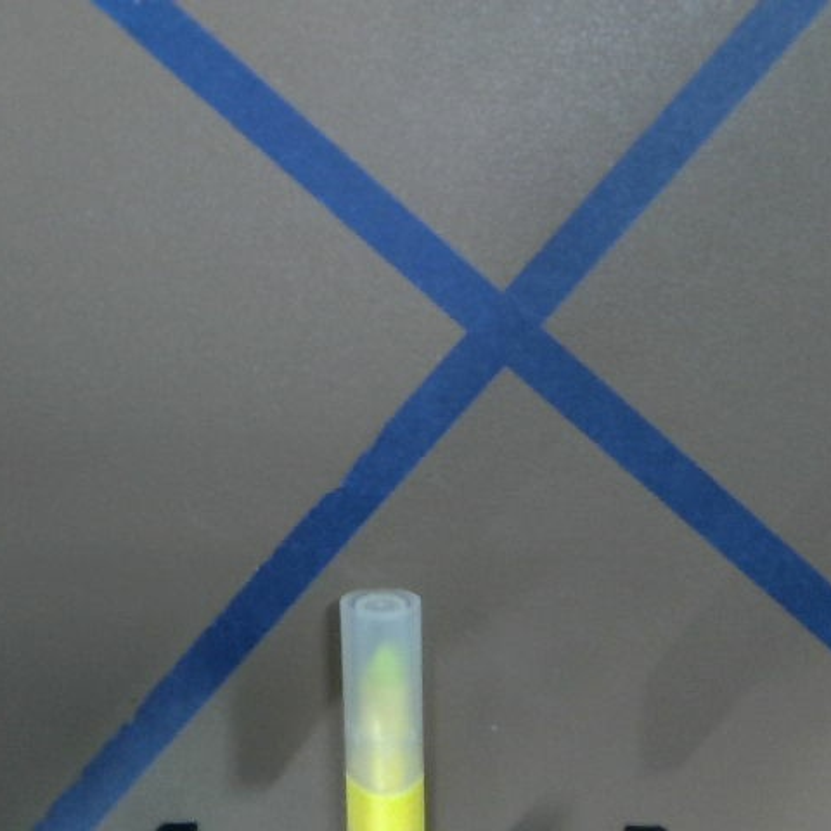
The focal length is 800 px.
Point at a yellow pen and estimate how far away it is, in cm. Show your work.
Location: (380, 622)
Endpoints: (345, 711), (421, 709)
Size in the image = sqrt((421 - 345)^2 + (711 - 709)^2) = 76 px
Physical size: about 1.5 cm
Distance from the camera = focal length * physical size / size in the image = 800 * 1.5 / 76 = 15.8 cm
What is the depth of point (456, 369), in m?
0.157
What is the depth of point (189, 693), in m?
0.164
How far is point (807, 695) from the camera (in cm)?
16.6
